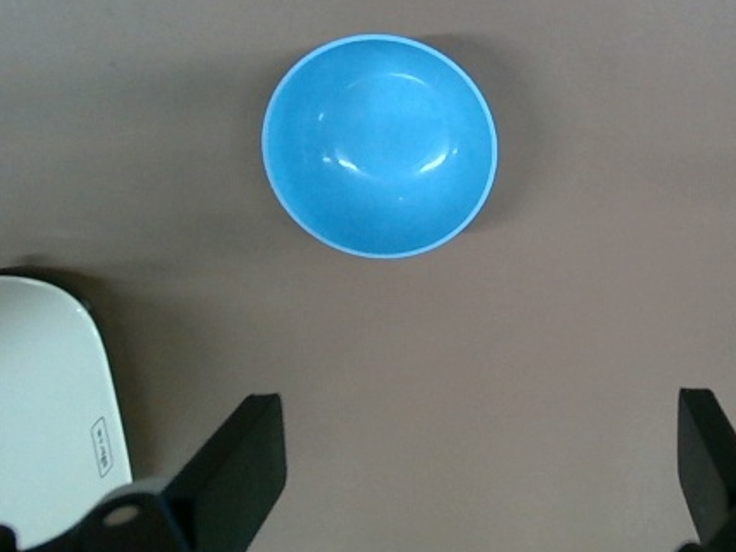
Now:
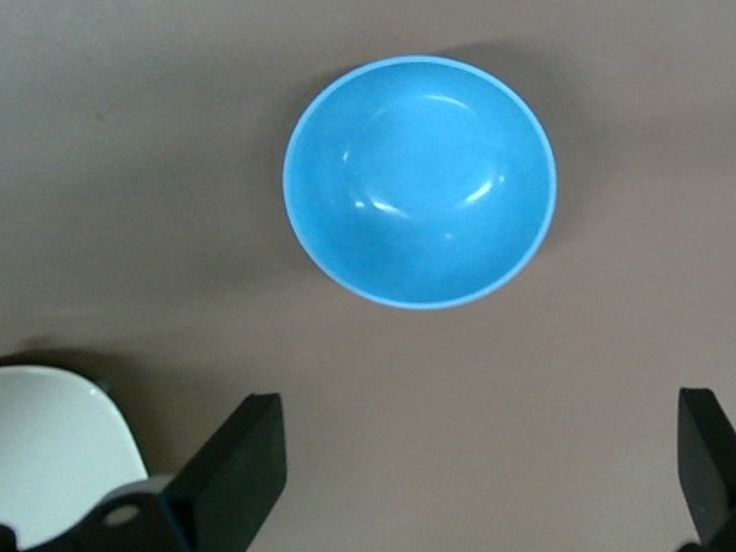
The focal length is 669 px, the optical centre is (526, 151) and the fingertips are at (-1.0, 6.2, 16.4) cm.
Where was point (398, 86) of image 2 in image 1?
[369, 62]
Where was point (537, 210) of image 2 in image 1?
[479, 181]
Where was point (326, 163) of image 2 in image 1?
[302, 123]
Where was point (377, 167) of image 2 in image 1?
[347, 132]
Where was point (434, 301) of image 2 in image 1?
[383, 253]
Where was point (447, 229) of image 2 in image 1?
[402, 192]
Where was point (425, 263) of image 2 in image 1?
[379, 219]
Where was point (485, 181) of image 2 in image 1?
[441, 153]
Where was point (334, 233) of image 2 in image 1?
[303, 184]
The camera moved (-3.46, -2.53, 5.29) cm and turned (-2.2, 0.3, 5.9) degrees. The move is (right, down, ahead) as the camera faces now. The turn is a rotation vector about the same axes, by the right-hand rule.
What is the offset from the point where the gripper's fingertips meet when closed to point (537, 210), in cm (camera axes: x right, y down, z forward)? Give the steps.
Match in image 1: (479, 181)
Lens distortion: small
Without the rotation = (479, 181) rotated by (2.2, -0.3, -5.9) degrees = (478, 160)
Parallax in x = 478 - 537 = -59 px
Pixels from centre = 478 - 526 = -48 px
Depth = (focal length * move right - pixels from centre * move ahead) / parallax = (669 * (-3.46) - (-48) * 5.29) / (-59) = (-2314.74 - (-253.92)) / (-59) = -2060.82 / (-59) = 34.9 cm
Right of the camera = (x - centre x) * depth / focal length = (537 - 526) * 34.9 / 669 = 0.6 cm
Down from the camera = (y - centre y) * depth / focal length = (210 - 151) * 34.9 / 669 = 3.1 cm
Offset = (right, down, depth) - fingertips = (0.6, 3.1, 34.9) - (-1.0, 6.2, 16.4) = (1.6, -3.1, 18.5) cm
Between the fingers? no
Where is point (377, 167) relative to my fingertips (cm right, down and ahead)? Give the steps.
Match in image 1: (347, 132)
Lens distortion: small
Without the rotation = (347, 132) rotated by (2.2, -0.3, -5.9) degrees = (341, 125)
Parallax in y = 125 - 167 = -42 px
Pixels from centre = 125 - 151 = -26 px
Depth = (focal length * move down - pixels from centre * move ahead) / parallax = (669 * (-2.53) - (-26) * 5.29) / (-42) = (-1692.57 - (-137.54)) / (-42) = -1555.03 / (-42) = 37.0 cm
Right of the camera = (x - centre x) * depth / focal length = (377 - 526) * 37.0 / 669 = -8.2 cm
Down from the camera = (y - centre y) * depth / focal length = (167 - 151) * 37.0 / 669 = 0.9 cm
Offset = (right, down, depth) - fingertips = (-8.2, 0.9, 37.0) - (-1.0, 6.2, 16.4) = (-7.2, -5.3, 20.6) cm
Between the fingers? no
